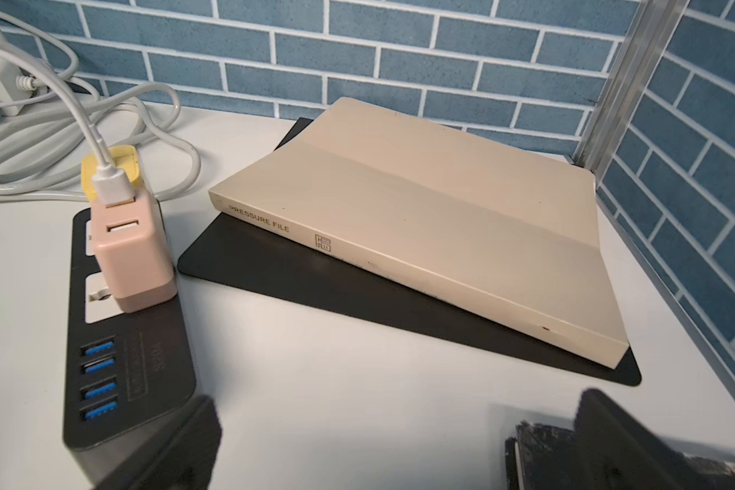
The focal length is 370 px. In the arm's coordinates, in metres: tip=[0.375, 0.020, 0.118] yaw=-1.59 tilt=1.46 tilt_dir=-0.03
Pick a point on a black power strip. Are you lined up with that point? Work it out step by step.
Black power strip: at (129, 367)
Spot straight below the gripper: below the image
Offset right in the image ~ -0.109 m
Offset up in the image ~ 0.046 m
Image right, in the arm's axes = (cos(yaw), sin(yaw)) = (cos(-1.59), sin(-1.59)) = (-0.019, -1.000)
Image up, in the arm's axes = (-sin(yaw), cos(yaw)) = (1.000, -0.019)
Move = offset right * image right + offset up * image up = -0.109 * (-0.019, -1.000) + 0.046 * (1.000, -0.019) = (0.048, 0.108) m
Goal = tip + move = (0.375, 0.020) + (0.048, 0.108) = (0.423, 0.128) m
Length of the move = sqrt(0.048**2 + 0.108**2) = 0.118 m
Lined up (within 0.02 m)? 0.118 >= 0.02, so no
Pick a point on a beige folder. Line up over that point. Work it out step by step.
Beige folder: at (426, 219)
Spot straight below the gripper: below the image
Offset right in the image ~ 0.042 m
Offset up in the image ~ 0.190 m
Image right, in the arm's axes = (cos(yaw), sin(yaw)) = (cos(-1.59), sin(-1.59)) = (-0.019, -1.000)
Image up, in the arm's axes = (-sin(yaw), cos(yaw)) = (1.000, -0.019)
Move = offset right * image right + offset up * image up = 0.042 * (-0.019, -1.000) + 0.190 * (1.000, -0.019) = (0.189, -0.046) m
Goal = tip + move = (0.375, 0.020) + (0.189, -0.046) = (0.564, -0.026) m
Length of the move = sqrt(0.189**2 + (-0.046)**2) = 0.195 m
Already lined up (within 0.02 m)? 0.195 >= 0.02, so no
